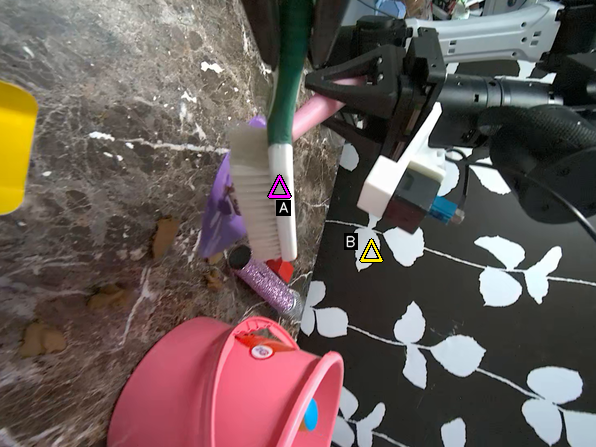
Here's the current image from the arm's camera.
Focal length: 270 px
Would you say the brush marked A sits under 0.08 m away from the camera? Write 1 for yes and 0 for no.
0

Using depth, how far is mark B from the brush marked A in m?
0.633

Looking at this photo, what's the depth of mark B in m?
0.714

